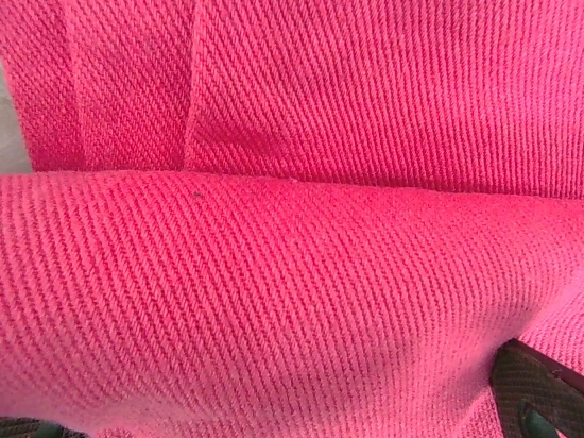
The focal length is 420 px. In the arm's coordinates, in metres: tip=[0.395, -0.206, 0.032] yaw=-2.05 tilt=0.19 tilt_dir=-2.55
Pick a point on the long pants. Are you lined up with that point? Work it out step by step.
Long pants: pixel (287, 281)
Where the gripper would land: (292, 364)
Error right in the picture ≈ -0.003 m
Error up in the picture ≈ 0.034 m
Picture right, in the arm's axes = (cos(yaw), sin(yaw)) = (cos(-2.05), sin(-2.05)) = (-0.461, -0.887)
Picture up, in the arm's axes = (-sin(yaw), cos(yaw)) = (0.887, -0.461)
Move = error right · picture right + error up · picture up = -0.003 · (-0.461, -0.887) + 0.034 · (0.887, -0.461) = (0.032, -0.013) m
Goal = tip + move = (0.395, -0.206) + (0.032, -0.013) = (0.427, -0.219) m
Distance to move = √(0.032² + (-0.013)²) = 0.035 m
Lined up (within 0.02 m)? 0.035 ≥ 0.02, so no
